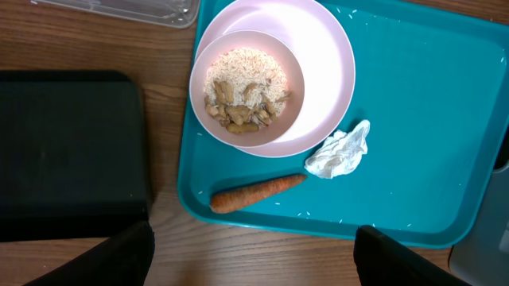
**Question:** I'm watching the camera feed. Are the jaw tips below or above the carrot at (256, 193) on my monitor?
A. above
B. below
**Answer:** B.

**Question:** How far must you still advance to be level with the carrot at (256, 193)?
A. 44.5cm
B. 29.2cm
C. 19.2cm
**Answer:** C.

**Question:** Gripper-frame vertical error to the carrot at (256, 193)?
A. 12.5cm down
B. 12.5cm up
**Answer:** A.

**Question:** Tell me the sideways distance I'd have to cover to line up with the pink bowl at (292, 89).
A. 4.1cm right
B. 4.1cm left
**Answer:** A.

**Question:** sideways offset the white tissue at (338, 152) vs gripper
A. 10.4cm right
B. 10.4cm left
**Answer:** A.

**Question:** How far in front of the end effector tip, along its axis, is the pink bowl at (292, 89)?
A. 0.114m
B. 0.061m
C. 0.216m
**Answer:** C.

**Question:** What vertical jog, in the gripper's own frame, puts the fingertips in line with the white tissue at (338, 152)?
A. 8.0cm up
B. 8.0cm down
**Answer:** B.

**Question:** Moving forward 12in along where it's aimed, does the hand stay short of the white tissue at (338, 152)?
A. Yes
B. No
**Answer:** B.

